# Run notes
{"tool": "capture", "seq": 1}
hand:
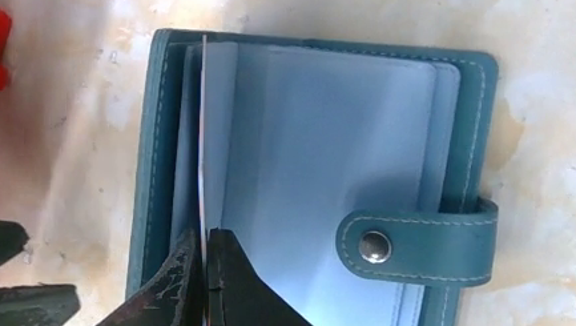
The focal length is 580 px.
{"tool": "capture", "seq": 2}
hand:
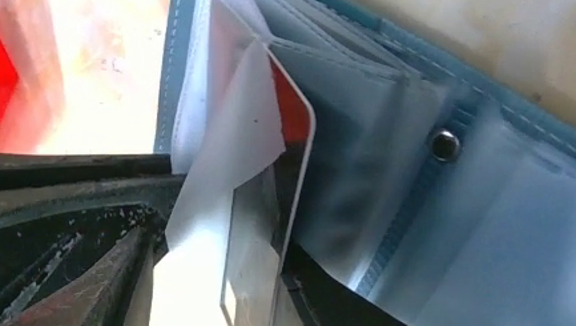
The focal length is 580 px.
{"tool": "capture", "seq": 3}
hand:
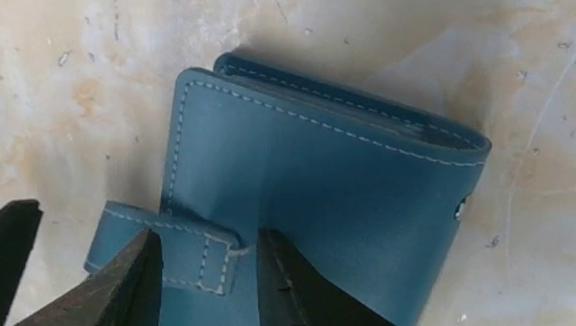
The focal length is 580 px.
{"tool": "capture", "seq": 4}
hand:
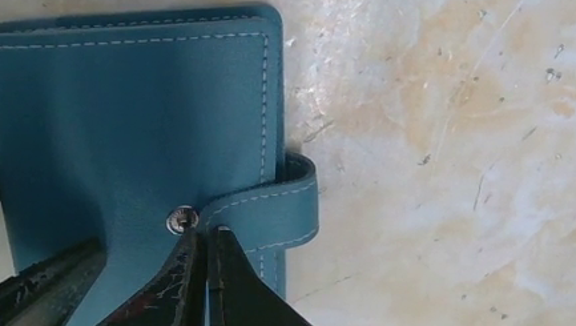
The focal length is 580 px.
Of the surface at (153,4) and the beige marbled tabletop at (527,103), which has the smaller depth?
the surface at (153,4)

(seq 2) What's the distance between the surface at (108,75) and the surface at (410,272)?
12.2 cm

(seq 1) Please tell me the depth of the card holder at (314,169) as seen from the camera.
19.0 cm

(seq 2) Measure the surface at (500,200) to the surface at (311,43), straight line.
4.9 cm

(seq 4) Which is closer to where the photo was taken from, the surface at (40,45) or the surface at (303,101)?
the surface at (40,45)

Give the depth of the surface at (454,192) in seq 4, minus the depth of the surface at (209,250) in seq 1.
5.9 cm

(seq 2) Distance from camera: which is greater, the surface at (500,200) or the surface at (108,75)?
the surface at (108,75)

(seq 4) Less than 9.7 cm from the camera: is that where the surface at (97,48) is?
no

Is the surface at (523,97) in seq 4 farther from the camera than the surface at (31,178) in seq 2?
yes

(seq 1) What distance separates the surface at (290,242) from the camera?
19.7 cm

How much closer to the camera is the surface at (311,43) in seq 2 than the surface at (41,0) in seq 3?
5.7 cm

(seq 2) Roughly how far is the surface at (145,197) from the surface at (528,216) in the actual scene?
8.9 cm

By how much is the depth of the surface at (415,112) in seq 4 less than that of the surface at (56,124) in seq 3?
3.0 cm

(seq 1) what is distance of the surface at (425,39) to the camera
17.8 cm

